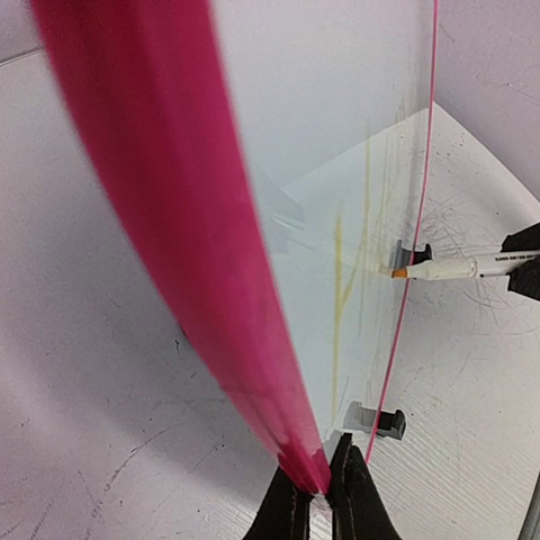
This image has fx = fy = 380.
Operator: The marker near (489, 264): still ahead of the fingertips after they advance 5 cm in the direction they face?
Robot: yes
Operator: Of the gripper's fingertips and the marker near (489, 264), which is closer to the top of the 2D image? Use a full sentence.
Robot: The marker near (489, 264) is nearer the top of the 2D image than the gripper's fingertips.
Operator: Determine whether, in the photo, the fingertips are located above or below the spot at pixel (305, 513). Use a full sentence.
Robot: In the photo, the fingertips are above the spot at pixel (305, 513).
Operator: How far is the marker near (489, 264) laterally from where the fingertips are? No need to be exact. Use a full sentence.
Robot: The TCP must translate sideways to align with the marker near (489, 264), by 7 cm to the right.
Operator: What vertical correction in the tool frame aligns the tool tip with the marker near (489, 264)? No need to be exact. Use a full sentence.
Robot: According to the wrist camera, the marker near (489, 264) sits relative to the claw's center line at 2 cm up.
